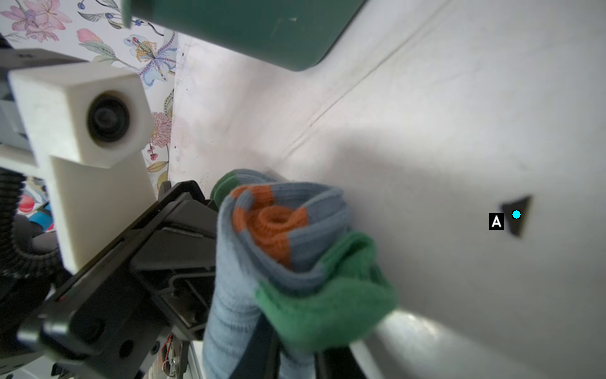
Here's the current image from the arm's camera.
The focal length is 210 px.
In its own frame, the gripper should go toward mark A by 57 mm to the right and 56 mm up.
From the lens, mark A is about 53 mm away.
